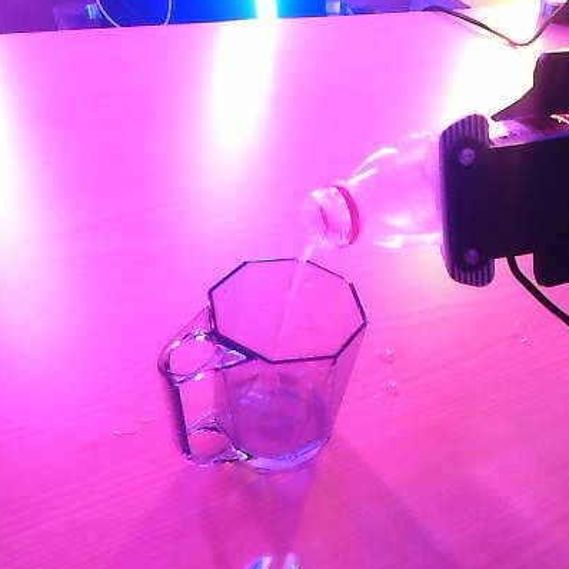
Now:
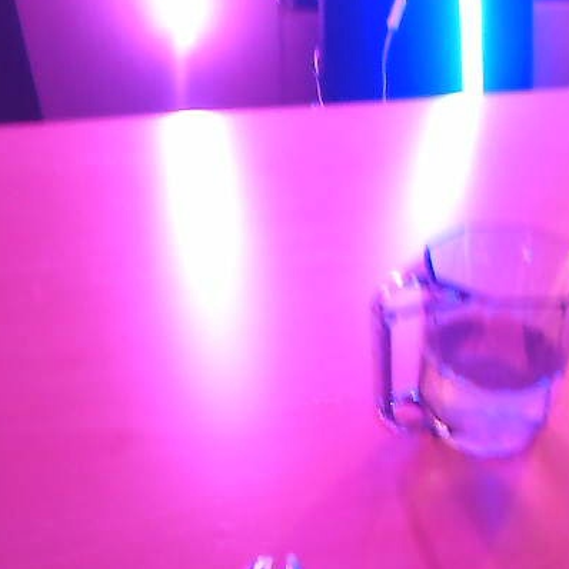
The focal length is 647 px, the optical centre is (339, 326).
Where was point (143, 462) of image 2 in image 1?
out of view
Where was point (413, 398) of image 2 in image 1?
[212, 425]
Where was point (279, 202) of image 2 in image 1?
[58, 169]
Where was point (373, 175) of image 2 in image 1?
[163, 129]
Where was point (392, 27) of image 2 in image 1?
out of view
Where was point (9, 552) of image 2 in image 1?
out of view
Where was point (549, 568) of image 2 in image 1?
out of view
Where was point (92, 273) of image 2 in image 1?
out of view
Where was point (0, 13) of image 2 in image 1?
out of view
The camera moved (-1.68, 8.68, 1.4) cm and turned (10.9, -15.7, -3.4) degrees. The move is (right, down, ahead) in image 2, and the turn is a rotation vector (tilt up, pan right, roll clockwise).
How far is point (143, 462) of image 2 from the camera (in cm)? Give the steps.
In image 1: out of view, so can't triangulate
Depth ~ 33.7 cm
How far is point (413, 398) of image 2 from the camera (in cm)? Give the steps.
In image 1: (212, 425)
Lens distortion: small
With the camera's turn undone = (212, 425) rotated by (-10.9, 15.7, 3.4) degrees = (380, 551)
Parallax in y = 551 - 398 = 153 px
Pixels from centre = 551 - 326 = 225 px
Depth = (focal length * move down - pixels from centre * move ahead) / parallax = (647 * 8.68 - 225 * 1.4) / 153 = (5615.96 - 315) / 153 = 5300.96 / 153 = 34.6 cm
